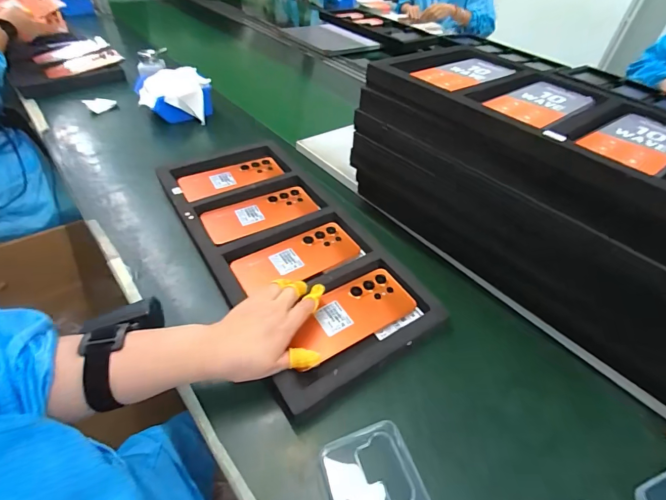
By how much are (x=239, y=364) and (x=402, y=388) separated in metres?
0.185

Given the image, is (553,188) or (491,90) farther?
(491,90)

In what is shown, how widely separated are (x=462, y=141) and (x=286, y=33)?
1.226m

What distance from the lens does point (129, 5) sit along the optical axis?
161.0 cm

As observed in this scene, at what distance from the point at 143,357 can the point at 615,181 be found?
17.48 inches

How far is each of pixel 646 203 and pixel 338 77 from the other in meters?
0.994

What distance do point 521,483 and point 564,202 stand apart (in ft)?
0.898

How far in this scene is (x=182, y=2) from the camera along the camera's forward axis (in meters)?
1.672

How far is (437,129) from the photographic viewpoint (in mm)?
425

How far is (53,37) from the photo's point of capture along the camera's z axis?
39.99 inches

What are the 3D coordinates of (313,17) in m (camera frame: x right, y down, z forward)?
(-0.095, -1.175, 1.800)

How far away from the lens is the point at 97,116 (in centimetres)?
81.7

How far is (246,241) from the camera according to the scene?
20.65 inches

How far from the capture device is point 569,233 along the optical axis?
0.361 meters

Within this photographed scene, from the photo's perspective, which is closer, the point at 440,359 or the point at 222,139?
the point at 440,359

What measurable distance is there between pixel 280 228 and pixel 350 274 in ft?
0.436

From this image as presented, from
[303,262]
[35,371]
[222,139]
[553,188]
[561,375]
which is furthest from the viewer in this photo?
[222,139]

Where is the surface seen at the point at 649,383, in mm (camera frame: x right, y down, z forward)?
(338, 143, 379)

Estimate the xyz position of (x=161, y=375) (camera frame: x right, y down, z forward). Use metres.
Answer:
(-0.155, 0.114, 0.340)

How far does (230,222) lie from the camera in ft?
1.835

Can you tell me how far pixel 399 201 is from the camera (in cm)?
53.7

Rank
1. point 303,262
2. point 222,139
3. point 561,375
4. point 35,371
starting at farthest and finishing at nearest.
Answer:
point 222,139 > point 303,262 > point 561,375 > point 35,371

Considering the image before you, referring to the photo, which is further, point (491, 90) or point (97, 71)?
point (97, 71)
